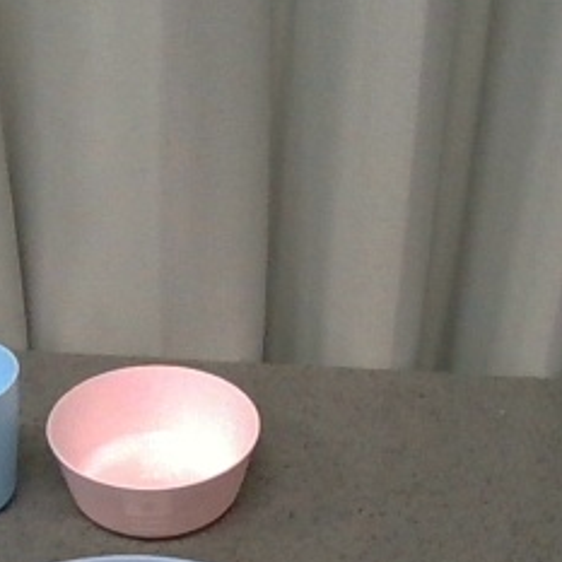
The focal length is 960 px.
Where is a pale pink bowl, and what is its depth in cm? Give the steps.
Position in the image: (155, 442)
Opposite edges: (51, 451), (252, 451)
Apparent size = 252 − 51 = 201 px
Real size ≈ 11.3 cm
Depth = focal length × real size ÷ apparent size = 960 × 11.3 ÷ 201 = 54.0 cm
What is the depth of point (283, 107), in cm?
61.7
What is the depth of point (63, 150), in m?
0.626
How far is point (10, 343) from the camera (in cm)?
70.3
